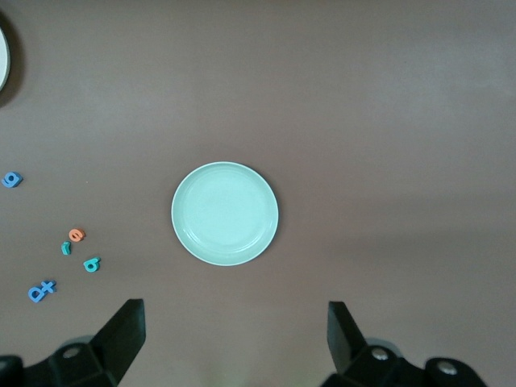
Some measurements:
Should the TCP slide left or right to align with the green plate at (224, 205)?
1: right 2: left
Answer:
2
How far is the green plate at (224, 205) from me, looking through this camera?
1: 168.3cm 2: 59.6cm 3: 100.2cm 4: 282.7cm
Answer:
2
